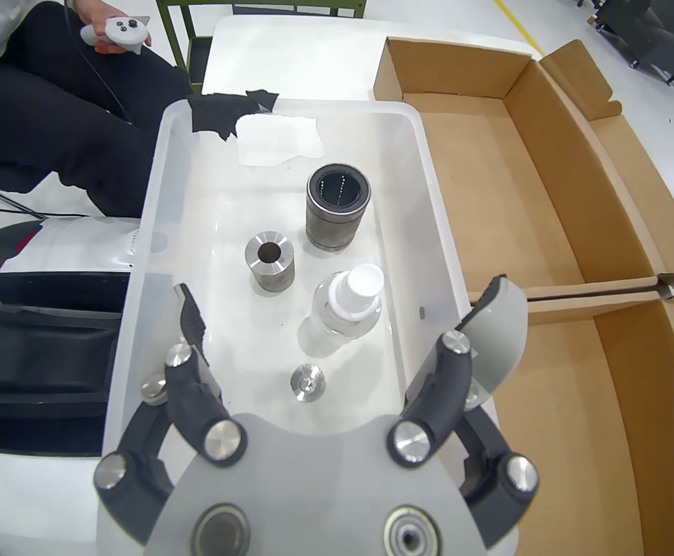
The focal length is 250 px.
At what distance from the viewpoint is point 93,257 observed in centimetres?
44.9

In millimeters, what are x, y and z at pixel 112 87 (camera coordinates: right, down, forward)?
(-415, -342, 445)

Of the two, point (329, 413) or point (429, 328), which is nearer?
point (429, 328)

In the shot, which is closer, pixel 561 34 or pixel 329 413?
pixel 329 413

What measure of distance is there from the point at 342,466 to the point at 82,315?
0.67m

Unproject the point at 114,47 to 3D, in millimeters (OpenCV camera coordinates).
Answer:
(-377, -383, 397)

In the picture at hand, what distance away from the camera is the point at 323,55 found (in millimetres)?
367

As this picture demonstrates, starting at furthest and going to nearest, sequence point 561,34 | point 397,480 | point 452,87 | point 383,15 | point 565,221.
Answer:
point 561,34 → point 383,15 → point 452,87 → point 565,221 → point 397,480

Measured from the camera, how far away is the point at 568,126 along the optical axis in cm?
27.1

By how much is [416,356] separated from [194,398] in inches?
6.87

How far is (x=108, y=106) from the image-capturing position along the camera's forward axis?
0.47 m

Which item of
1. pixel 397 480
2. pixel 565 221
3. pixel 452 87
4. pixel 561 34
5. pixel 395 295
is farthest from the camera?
pixel 561 34

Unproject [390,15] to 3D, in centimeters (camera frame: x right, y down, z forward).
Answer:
(38.4, -160.3, 150.3)

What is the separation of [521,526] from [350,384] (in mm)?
184

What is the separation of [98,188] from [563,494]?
77.5 centimetres

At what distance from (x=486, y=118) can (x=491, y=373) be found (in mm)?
392

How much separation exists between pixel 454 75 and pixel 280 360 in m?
0.41

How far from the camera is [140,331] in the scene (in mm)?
134

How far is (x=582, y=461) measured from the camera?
0.20 metres

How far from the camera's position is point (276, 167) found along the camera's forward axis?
248 mm

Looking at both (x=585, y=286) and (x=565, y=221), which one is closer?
(x=585, y=286)

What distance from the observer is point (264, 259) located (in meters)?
0.20

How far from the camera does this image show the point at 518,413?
21.3 cm
